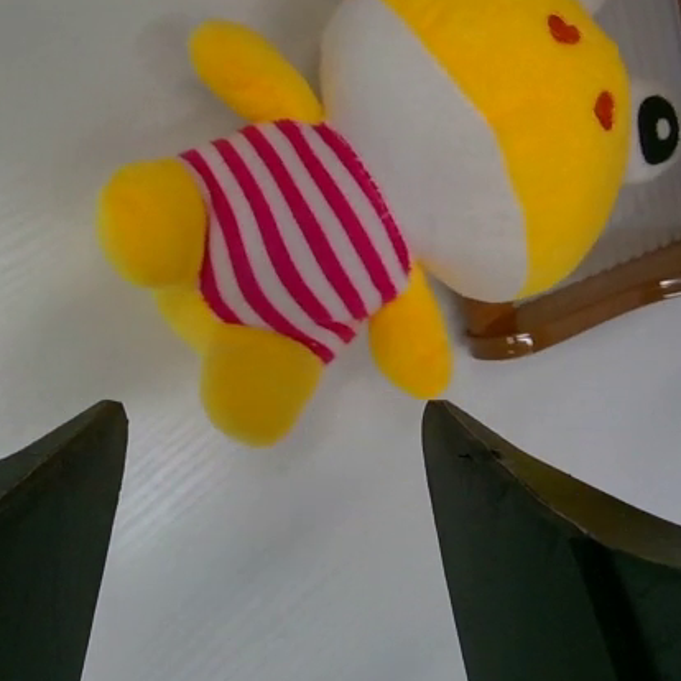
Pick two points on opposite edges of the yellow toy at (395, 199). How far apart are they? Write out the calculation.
Physical size ~ 12.6 cm
Opposite edges: (333, 16), (452, 364)
Apparent size = sqrt((452 - 333)**2 + (364 - 16)**2) = 368 px
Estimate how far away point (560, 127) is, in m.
0.19
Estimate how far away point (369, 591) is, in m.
0.29
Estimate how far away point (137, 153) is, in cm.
24.7
